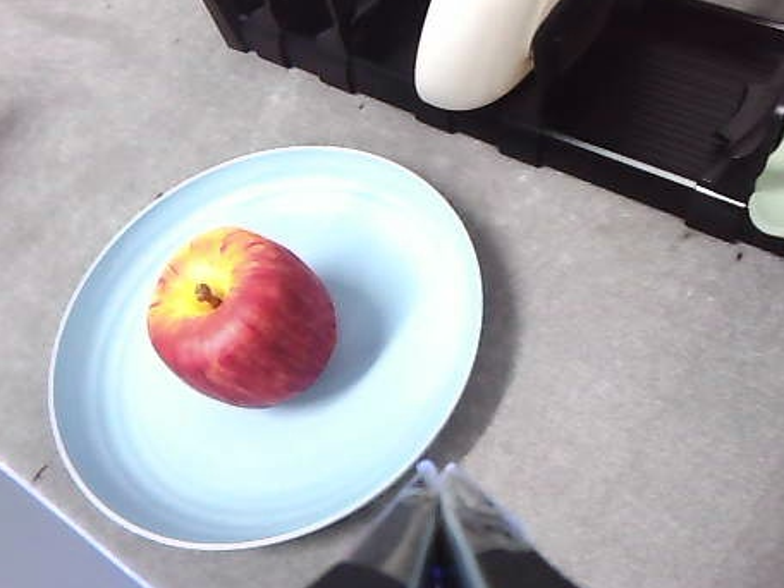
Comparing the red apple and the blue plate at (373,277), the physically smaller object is the red apple.
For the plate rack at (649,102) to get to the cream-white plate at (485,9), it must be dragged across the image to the left.
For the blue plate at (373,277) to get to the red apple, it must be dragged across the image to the left.
